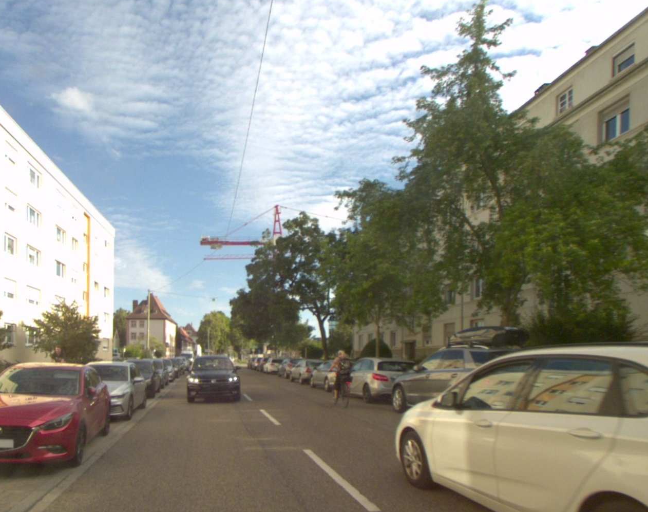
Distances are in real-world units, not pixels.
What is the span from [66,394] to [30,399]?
877 mm

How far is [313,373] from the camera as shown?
23091mm

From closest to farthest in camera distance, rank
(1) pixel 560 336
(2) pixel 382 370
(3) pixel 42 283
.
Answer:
1. (2) pixel 382 370
2. (1) pixel 560 336
3. (3) pixel 42 283

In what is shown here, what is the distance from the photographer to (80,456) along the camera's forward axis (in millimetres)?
5779

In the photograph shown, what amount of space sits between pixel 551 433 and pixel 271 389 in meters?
18.7

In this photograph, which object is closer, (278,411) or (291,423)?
(291,423)

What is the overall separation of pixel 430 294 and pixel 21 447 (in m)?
14.8

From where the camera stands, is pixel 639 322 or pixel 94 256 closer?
pixel 639 322

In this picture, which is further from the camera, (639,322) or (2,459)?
(639,322)

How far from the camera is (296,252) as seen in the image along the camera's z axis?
137 ft

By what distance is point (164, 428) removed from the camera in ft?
32.5

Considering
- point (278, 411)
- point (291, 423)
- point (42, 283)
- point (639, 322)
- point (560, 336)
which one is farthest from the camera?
point (42, 283)

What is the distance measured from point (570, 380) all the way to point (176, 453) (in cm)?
603

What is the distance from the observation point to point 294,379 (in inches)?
1117

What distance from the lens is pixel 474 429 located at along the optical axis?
4400 mm

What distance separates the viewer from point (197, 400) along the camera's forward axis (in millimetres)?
16420

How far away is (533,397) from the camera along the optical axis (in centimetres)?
391

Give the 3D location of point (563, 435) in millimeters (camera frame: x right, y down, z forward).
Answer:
(1714, 1346, 3854)

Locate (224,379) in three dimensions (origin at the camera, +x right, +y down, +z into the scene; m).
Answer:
(-3.44, 4.22, 15.81)

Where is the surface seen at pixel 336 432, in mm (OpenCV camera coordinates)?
(268, 3582, 9590)

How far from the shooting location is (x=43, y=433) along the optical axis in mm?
4961

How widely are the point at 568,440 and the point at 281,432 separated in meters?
6.62

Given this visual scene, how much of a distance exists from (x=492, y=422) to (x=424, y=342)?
4010cm
